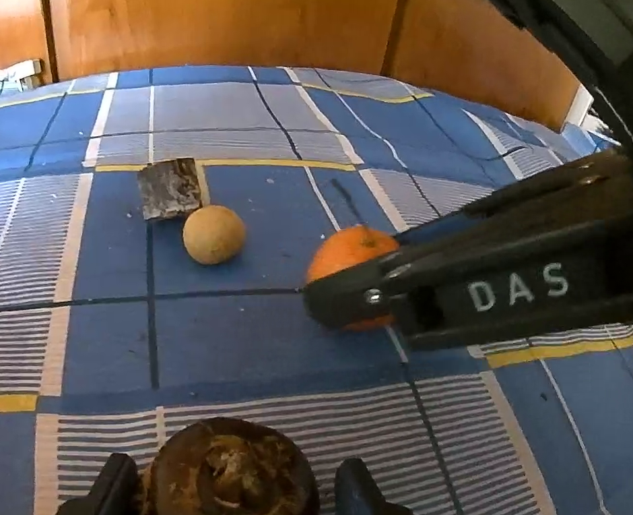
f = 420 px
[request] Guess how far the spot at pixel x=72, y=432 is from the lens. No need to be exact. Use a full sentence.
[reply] Measured from the camera, the spot at pixel x=72, y=432 is 0.10 m away.
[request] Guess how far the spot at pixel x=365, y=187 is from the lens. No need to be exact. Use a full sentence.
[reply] Measured from the camera, the spot at pixel x=365, y=187 is 0.26 m away.
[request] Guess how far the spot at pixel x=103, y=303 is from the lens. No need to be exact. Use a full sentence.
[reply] Measured from the camera, the spot at pixel x=103, y=303 is 0.15 m away.
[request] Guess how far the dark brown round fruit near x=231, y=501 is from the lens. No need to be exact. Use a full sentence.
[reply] Measured from the camera, the dark brown round fruit near x=231, y=501 is 0.08 m away.
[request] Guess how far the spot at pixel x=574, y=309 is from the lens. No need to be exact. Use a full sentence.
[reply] Measured from the camera, the spot at pixel x=574, y=309 is 0.06 m away.
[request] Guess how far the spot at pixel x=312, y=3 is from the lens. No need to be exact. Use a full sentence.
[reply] Measured from the camera, the spot at pixel x=312, y=3 is 0.41 m away.
